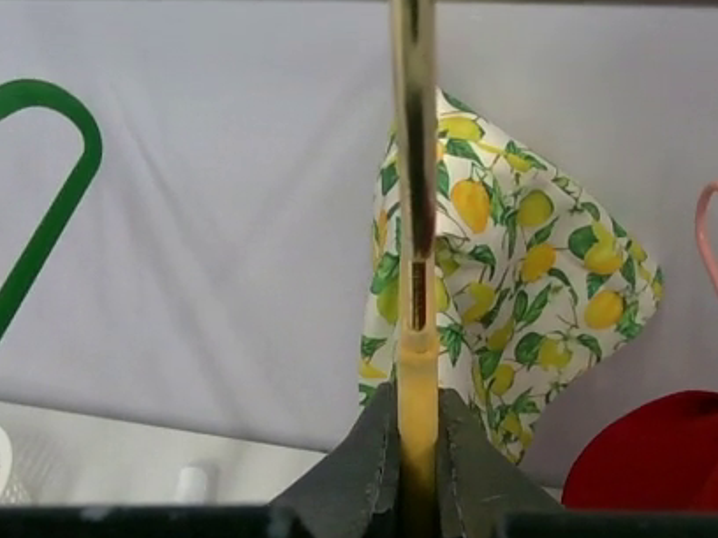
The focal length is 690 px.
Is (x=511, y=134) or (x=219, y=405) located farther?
(x=219, y=405)

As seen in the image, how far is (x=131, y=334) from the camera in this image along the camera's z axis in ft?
1.909

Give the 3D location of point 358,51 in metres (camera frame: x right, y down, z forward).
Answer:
(0.000, -0.099, 0.327)

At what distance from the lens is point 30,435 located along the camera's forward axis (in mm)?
672

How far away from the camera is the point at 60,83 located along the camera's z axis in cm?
40.4

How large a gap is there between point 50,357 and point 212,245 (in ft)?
0.892

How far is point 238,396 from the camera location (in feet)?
2.004

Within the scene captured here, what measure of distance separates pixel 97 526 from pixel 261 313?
48.0 cm

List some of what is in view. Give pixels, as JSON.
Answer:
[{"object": "yellow hanger", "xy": [416, 164]}]

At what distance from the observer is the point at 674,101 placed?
28.9 cm

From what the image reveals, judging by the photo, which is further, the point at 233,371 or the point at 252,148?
the point at 233,371

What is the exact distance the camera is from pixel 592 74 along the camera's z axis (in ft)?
0.966

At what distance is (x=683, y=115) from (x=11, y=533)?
31.1 centimetres

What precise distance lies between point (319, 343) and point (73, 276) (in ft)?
0.639

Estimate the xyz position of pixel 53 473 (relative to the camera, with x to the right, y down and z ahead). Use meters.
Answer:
(-0.280, 0.190, 0.644)

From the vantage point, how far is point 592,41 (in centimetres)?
28.4

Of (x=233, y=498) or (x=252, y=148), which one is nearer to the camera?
(x=252, y=148)

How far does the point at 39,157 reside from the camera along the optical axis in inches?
18.22
